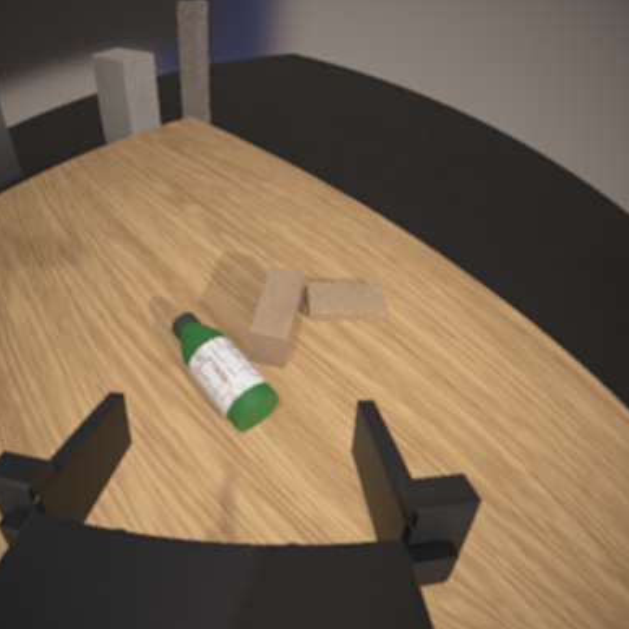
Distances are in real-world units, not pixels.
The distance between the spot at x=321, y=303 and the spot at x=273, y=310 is 8.0 cm.
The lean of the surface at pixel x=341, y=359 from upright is 90°.
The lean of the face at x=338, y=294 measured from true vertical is 90°.
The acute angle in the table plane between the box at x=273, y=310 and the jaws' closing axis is 78°.
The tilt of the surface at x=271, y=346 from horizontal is 90°.
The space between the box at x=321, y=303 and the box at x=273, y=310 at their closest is 0.8 cm.
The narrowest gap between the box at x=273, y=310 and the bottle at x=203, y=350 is 1.1 cm.
